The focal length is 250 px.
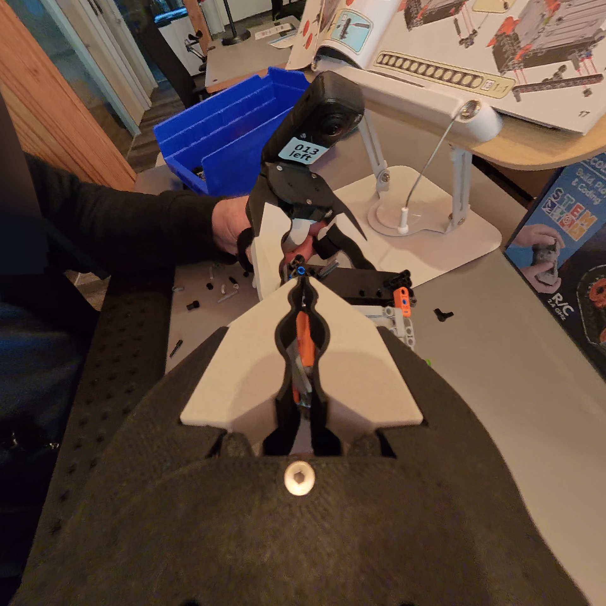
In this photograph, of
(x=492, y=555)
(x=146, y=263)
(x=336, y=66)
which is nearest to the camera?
(x=492, y=555)

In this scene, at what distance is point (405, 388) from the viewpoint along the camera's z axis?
7.2 cm

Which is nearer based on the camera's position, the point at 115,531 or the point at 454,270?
the point at 115,531

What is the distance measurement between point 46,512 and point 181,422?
303 mm

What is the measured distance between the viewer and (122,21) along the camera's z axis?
3749 mm

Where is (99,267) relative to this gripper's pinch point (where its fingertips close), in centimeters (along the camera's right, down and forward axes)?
(-28.1, -3.5, 19.9)

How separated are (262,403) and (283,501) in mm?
24

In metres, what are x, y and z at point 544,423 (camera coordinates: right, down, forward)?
(0.201, 0.101, 0.212)

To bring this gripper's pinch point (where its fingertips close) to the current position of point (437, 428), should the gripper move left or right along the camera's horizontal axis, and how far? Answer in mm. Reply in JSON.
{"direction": "right", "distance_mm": 32}

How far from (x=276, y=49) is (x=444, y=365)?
2.211 meters

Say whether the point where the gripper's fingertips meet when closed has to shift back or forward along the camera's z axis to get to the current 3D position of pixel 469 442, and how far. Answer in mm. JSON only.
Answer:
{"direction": "back", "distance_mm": 93}

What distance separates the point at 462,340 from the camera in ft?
0.857

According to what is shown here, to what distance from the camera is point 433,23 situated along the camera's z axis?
19.2 cm

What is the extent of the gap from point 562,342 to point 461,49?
0.263m

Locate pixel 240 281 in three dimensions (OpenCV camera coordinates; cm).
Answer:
(-8.8, -3.0, 36.1)

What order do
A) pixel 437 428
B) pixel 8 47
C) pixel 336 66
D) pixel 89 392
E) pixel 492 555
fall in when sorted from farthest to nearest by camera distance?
pixel 8 47 → pixel 89 392 → pixel 336 66 → pixel 437 428 → pixel 492 555

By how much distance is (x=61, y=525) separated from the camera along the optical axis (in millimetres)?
221

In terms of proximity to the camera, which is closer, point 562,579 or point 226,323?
point 562,579

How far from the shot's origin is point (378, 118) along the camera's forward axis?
1.768 ft

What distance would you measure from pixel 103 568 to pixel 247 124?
688mm

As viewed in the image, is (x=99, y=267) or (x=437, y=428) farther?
(x=99, y=267)

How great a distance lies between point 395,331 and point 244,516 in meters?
0.159

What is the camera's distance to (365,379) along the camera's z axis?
75 millimetres

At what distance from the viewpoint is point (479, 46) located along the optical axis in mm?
170

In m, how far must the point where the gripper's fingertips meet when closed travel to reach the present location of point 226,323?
0.207

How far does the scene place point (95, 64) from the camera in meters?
2.965

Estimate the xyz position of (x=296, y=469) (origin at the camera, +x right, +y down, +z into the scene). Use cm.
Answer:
(-0.1, 3.4, 5.2)
